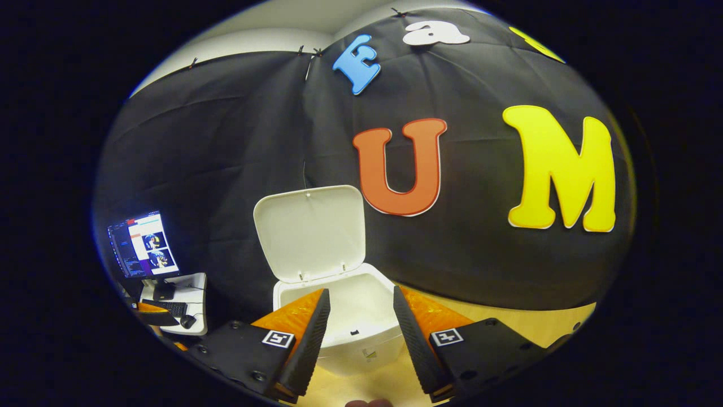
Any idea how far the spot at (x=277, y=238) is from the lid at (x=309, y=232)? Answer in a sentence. The 3D distance between the spot at (x=277, y=238) and the lid at (x=309, y=232) comes to 5.7 centimeters.
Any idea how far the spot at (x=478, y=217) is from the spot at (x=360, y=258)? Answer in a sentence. The 3D distance between the spot at (x=478, y=217) and the spot at (x=360, y=258) comes to 29.2 centimeters.
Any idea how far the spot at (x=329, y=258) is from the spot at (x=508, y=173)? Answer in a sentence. The 3D distance between the spot at (x=329, y=258) and the spot at (x=508, y=173) comes to 42.8 centimeters.
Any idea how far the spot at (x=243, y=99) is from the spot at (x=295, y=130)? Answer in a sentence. The 3D distance between the spot at (x=243, y=99) and the spot at (x=295, y=130) comes to 42.6 centimeters.
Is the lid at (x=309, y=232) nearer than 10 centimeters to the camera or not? no
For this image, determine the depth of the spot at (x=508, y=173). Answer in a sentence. The estimated depth of the spot at (x=508, y=173) from the camera is 29.4 centimeters.
